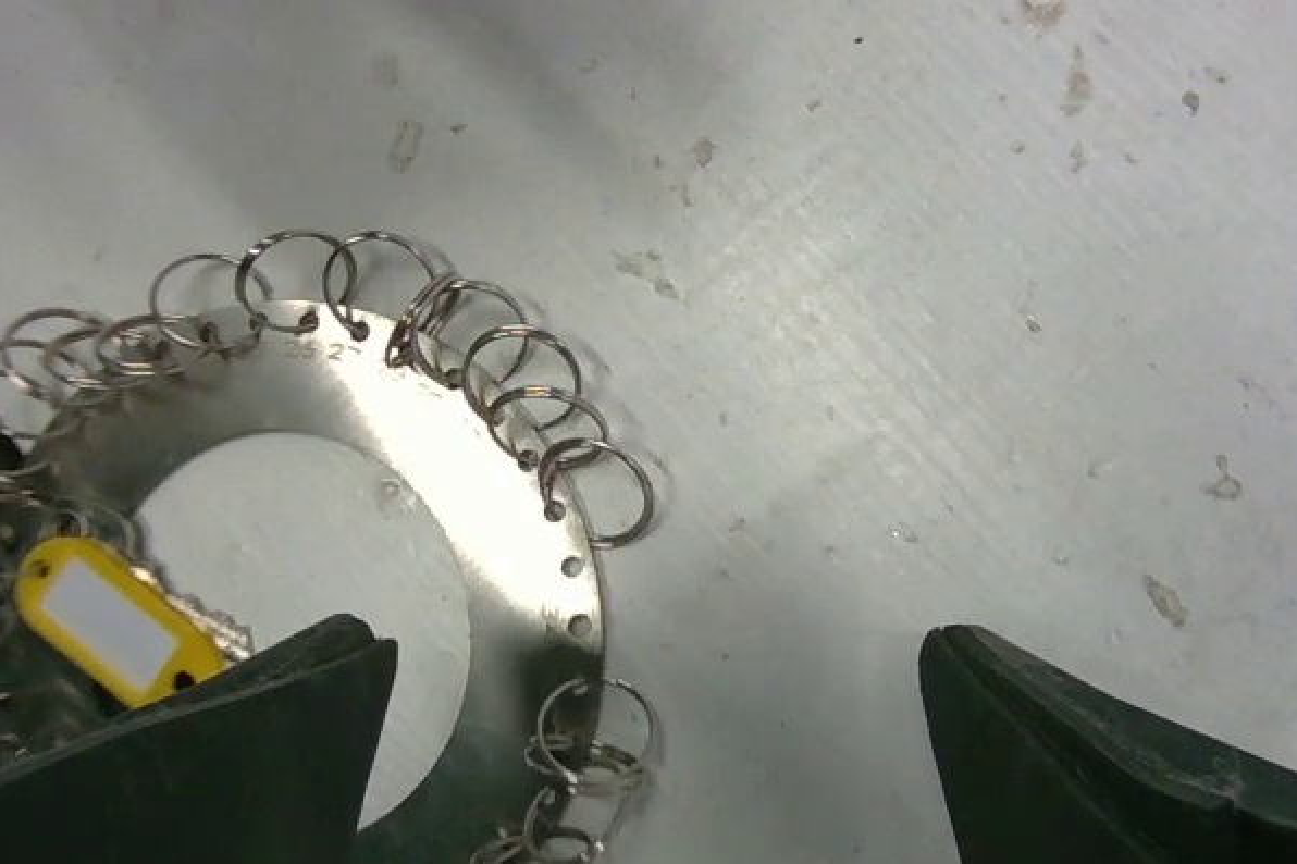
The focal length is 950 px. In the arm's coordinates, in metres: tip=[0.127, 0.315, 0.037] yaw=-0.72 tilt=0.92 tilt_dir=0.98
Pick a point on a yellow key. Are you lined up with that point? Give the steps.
Yellow key: at (90, 608)
Where the gripper would land if it went straight down: (683, 621)
Offset right in the image ≈ -0.125 m
Offset up in the image ≈ 0.000 m
Image right, in the arm's axes = (cos(yaw), sin(yaw)) = (cos(-0.72), sin(-0.72)) = (0.752, -0.659)
Image up, in the arm's axes = (-sin(yaw), cos(yaw)) = (0.659, 0.752)
Move = offset right × image right + offset up × image up = -0.125 × (0.752, -0.659) + 0.000 × (0.659, 0.752) = (-0.094, 0.082) m
New position = tip + move = (0.127, 0.315) + (-0.094, 0.082) = (0.033, 0.397) m
Distance to move = √((-0.094)² + 0.082²) = 0.125 m
Lined up (within 0.02 m)? 0.125 ≥ 0.02, so no
